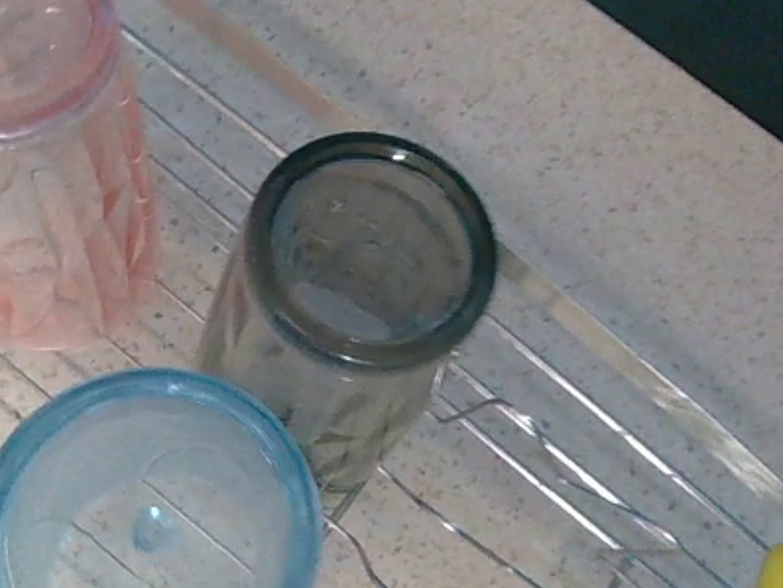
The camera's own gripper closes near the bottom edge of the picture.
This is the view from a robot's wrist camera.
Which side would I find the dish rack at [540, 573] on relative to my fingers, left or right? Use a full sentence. With the gripper as reference, the dish rack at [540, 573] sits to the right.
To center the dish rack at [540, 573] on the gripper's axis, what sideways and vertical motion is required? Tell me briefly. It's 0.077 m to the right and 0.181 m down.
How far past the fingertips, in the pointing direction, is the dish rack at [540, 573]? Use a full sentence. Counting only the direction the gripper points, the dish rack at [540, 573] is ahead of the jaw tips by 0.179 m.
